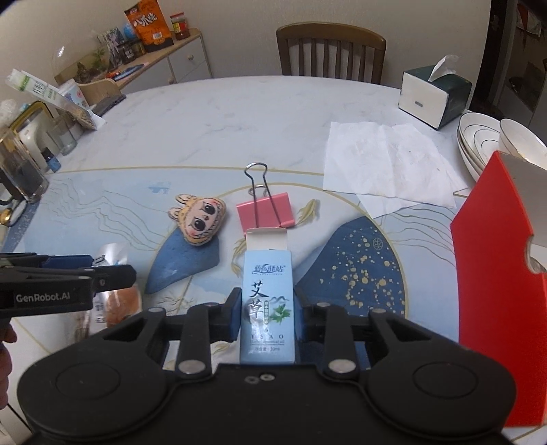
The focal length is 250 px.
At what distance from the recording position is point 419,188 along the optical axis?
0.26m

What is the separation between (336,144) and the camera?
1.043ft

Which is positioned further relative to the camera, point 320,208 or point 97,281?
point 320,208

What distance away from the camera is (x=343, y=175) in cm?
28.6

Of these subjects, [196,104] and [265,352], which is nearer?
[265,352]

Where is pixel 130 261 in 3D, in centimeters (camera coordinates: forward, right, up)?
(25.4, -15.3, -3.0)

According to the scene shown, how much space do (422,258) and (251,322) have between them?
0.19 m

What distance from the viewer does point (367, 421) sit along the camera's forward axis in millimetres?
38

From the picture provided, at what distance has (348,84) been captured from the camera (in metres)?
0.43

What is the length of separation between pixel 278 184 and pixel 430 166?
0.676 ft

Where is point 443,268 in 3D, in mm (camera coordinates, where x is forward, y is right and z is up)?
(207, 173, -34)

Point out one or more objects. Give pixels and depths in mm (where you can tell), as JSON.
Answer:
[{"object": "bowl", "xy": [489, 144]}, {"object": "pink binder clip", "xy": [267, 209], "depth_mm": 245}, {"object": "tissue box", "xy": [434, 96], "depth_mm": 291}, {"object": "red-sided cardboard box", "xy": [496, 240]}, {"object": "wooden chair", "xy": [331, 33], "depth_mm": 770}, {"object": "light blue carton", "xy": [267, 298], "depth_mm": 132}]

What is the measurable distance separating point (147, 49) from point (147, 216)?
1002 millimetres

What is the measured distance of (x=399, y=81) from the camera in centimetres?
89.7

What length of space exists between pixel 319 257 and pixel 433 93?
324 millimetres

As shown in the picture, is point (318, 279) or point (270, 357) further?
point (318, 279)

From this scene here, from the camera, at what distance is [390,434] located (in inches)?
1.32

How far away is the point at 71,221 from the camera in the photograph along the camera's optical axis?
1.006 feet
